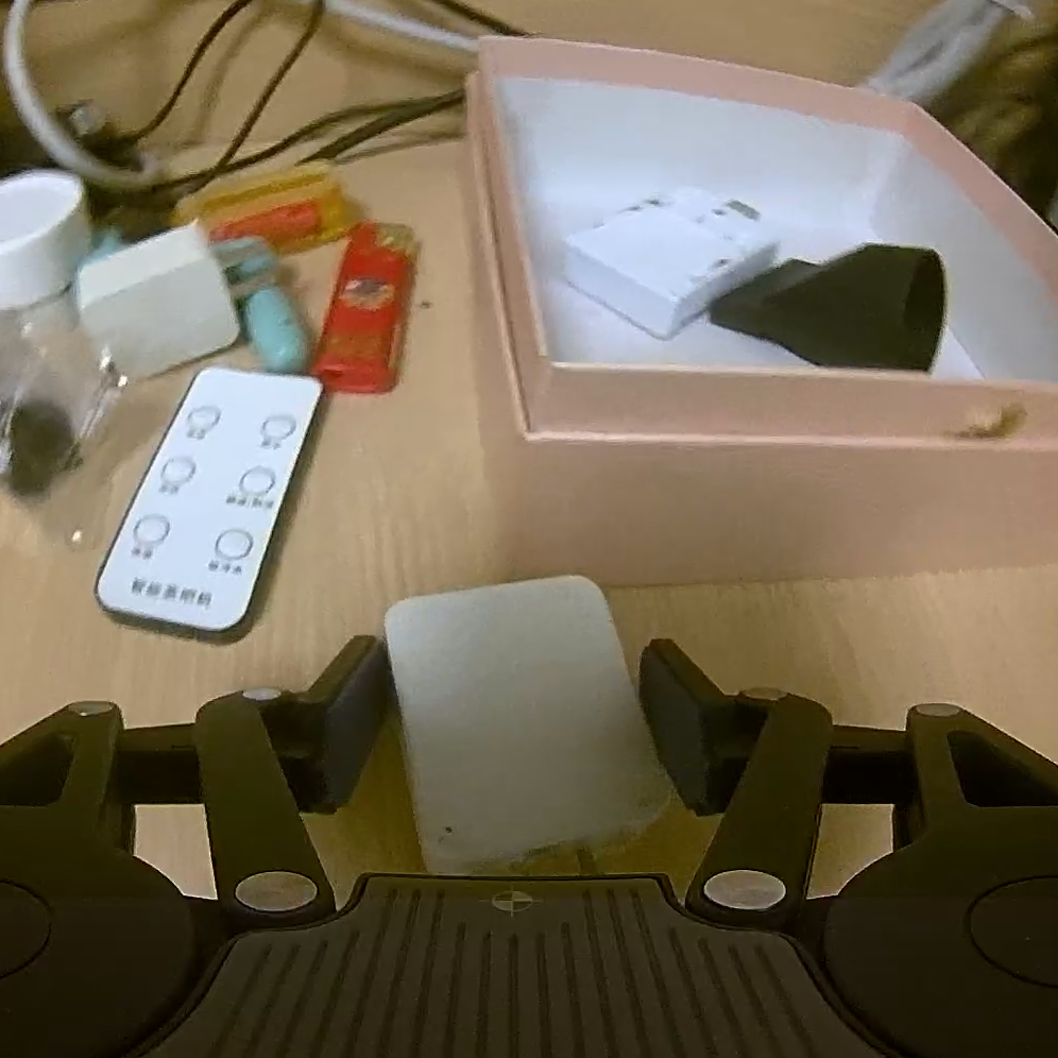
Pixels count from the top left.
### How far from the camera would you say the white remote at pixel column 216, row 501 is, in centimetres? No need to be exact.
Roughly 19 cm.

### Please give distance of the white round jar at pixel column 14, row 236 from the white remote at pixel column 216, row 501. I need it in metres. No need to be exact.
Around 0.12 m, point to point.

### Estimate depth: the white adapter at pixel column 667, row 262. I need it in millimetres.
It's 268 mm away.

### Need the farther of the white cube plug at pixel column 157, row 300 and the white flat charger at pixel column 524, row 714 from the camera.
the white cube plug

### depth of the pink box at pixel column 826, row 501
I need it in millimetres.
I'd estimate 174 mm.

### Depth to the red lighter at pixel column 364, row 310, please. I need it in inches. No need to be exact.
It's 10 in away.

